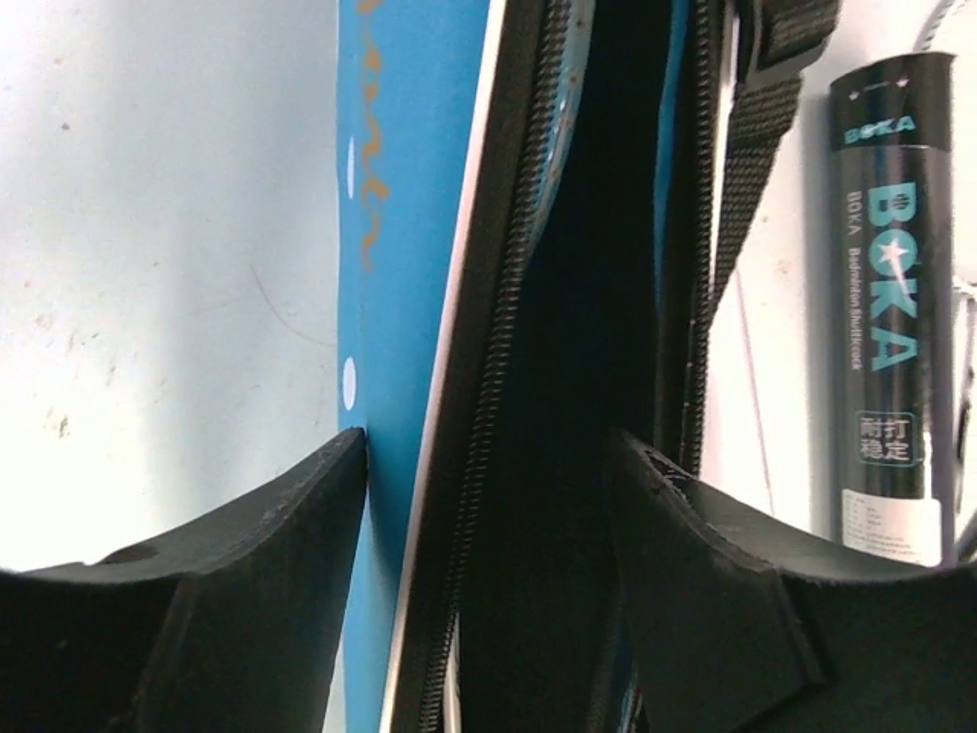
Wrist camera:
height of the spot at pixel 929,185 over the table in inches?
2.4
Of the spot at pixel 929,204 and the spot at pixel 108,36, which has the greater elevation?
spot at pixel 929,204
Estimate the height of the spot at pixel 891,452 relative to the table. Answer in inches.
1.9
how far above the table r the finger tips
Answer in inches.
6.4
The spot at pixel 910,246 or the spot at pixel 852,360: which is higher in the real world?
spot at pixel 910,246
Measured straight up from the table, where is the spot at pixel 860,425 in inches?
1.2
